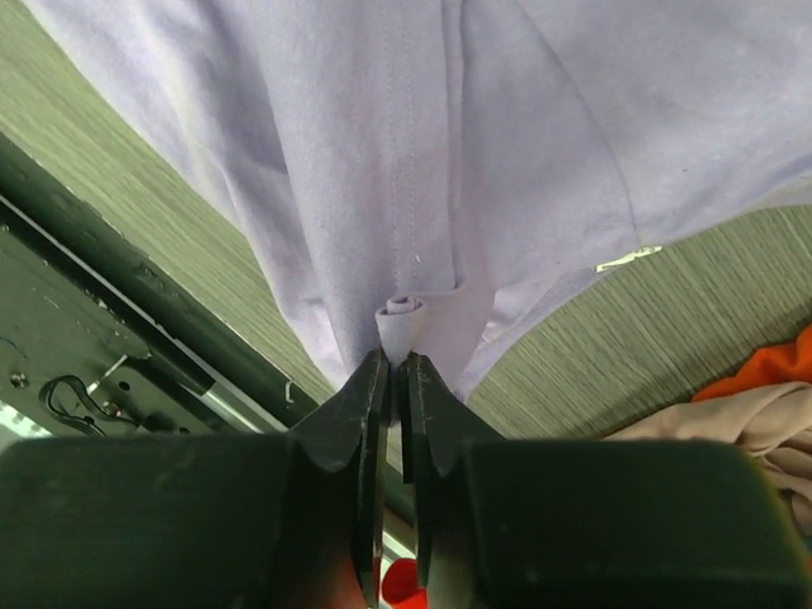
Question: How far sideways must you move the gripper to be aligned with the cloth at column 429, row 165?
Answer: right 0.4 inches

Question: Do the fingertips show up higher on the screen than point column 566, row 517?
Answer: yes

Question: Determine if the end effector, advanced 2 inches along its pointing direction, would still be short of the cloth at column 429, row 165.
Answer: yes

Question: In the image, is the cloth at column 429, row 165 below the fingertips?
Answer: no

